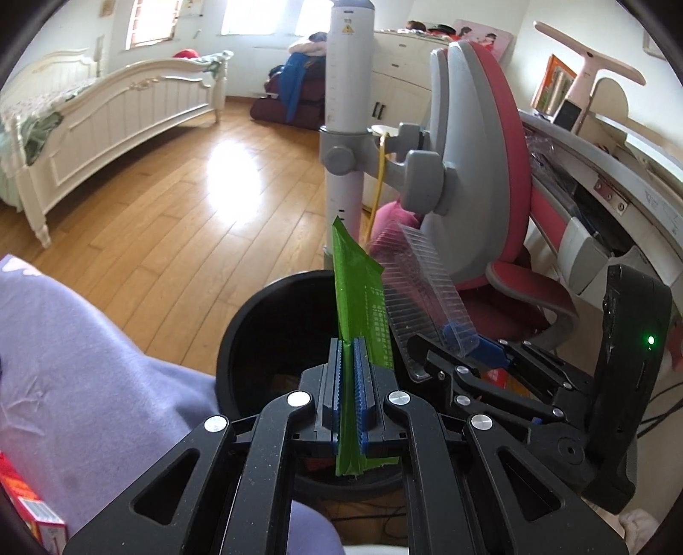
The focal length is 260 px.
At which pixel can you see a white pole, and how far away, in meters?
[348,106], 0.351 meters

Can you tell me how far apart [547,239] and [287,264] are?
824 mm

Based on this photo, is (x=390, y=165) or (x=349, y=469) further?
(x=390, y=165)

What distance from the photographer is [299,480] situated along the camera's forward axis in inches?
6.73

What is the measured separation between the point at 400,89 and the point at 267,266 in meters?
1.614

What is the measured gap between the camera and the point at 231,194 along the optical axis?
1138mm

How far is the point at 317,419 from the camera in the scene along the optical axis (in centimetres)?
7.4

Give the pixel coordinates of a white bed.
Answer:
(107, 119)

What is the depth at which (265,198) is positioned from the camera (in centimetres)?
117.4

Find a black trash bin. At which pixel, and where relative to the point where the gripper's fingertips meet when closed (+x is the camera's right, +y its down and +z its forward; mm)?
(255, 325), offset (-98, 10, 154)

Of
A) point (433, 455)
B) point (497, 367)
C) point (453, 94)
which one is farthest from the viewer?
point (453, 94)

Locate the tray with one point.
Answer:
[427,290]

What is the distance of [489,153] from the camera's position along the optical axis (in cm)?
22.8

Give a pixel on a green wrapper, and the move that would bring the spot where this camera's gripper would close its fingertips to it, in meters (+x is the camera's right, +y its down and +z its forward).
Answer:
(357, 290), offset (0.009, -0.032, 0.023)

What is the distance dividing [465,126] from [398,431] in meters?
0.335

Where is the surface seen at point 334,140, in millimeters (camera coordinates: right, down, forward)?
(-14, -235, 380)

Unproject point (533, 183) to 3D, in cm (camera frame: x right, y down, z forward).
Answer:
(21.1, -11.3, 21.9)

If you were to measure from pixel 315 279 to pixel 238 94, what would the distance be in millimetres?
3280

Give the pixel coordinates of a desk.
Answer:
[619,170]

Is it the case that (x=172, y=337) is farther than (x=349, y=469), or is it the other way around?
(x=172, y=337)

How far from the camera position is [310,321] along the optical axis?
363mm

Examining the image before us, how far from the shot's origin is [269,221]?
41.81 inches

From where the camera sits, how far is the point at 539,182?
208 mm
